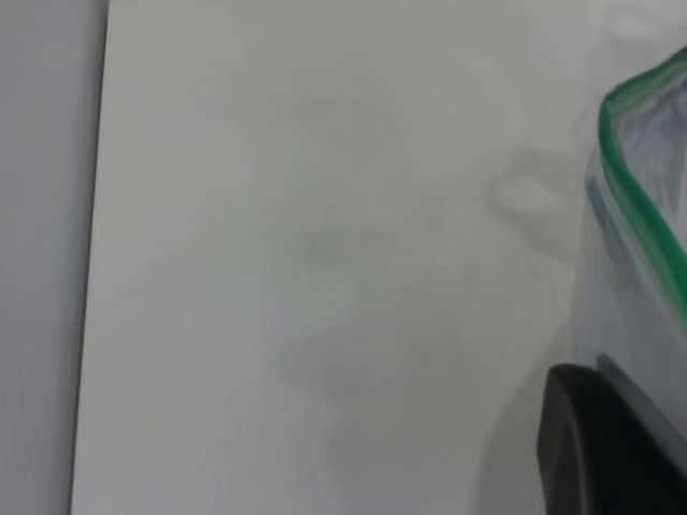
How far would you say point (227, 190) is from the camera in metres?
0.46

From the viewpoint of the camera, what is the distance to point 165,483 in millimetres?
366

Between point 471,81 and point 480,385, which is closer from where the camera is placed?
point 480,385

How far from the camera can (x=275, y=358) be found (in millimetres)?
396

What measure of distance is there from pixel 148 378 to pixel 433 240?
0.653 feet

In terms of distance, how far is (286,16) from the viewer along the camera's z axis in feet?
1.77

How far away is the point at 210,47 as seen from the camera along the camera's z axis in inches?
20.98

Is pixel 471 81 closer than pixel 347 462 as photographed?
No

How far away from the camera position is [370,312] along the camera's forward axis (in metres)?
0.41

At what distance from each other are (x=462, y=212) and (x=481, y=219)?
1.4 centimetres

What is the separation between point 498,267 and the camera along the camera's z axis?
425 millimetres

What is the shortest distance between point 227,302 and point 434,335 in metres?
0.13

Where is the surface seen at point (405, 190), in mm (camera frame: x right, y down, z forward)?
(38, -52, 454)

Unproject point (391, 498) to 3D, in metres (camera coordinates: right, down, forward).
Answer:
(0.021, 0.122, 0.346)

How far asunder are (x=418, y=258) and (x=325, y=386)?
0.11 metres

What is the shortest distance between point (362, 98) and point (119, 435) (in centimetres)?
28.7

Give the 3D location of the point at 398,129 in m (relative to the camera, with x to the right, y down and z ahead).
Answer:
(0.035, -0.100, 0.481)

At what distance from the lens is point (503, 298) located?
1.347 feet

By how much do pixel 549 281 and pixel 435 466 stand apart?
0.14 m

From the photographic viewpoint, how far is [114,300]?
0.42 m
